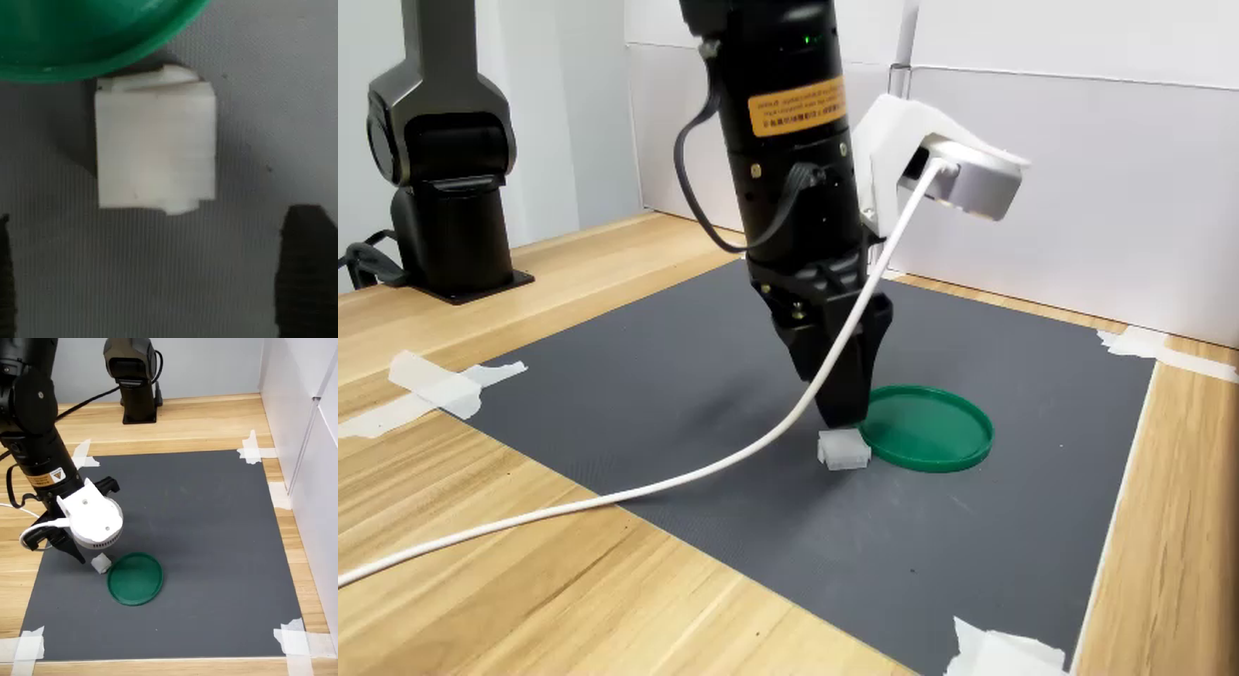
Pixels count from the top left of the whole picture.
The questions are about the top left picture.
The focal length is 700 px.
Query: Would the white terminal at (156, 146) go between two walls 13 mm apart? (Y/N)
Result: N
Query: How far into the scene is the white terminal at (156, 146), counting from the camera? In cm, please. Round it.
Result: 14
